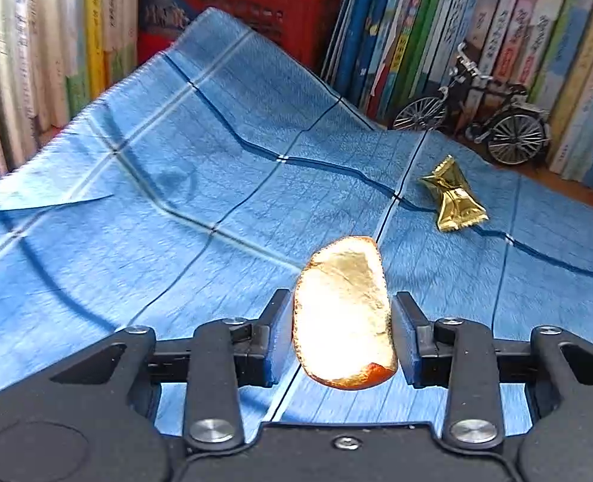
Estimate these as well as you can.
what depth is the orange peel seen at x=346, y=313 at
Answer in a sentence. -> The distance between the camera and the orange peel seen at x=346, y=313 comes out to 14.5 cm.
what depth is pixel x=528, y=334 at
Answer in a sentence. -> The distance between the camera and pixel x=528, y=334 comes out to 28.7 cm.
what depth is pixel x=209, y=298 at
Answer in a sentence. -> The distance between the camera and pixel x=209, y=298 comes out to 28.9 cm.
what depth is pixel x=331, y=79 at
Answer in a sentence. -> The distance between the camera and pixel x=331, y=79 comes out to 44.5 cm.
what depth is pixel x=547, y=80 at
Answer in a sentence. -> The distance between the camera and pixel x=547, y=80 comes out to 38.3 cm.
what depth is pixel x=386, y=396 at
Answer in a sentence. -> The distance between the camera and pixel x=386, y=396 comes out to 25.4 cm.
If I drew a straight line from the orange peel seen at x=346, y=313 to pixel x=478, y=239, how long would it be? Answer in a sentence. -> Between the orange peel seen at x=346, y=313 and pixel x=478, y=239, the distance is 24.5 cm.
Using depth, how far is pixel x=331, y=79 from pixel x=547, y=80? Answer in a sentence. -> distance from pixel x=331, y=79 to pixel x=547, y=80 is roughly 22.9 cm
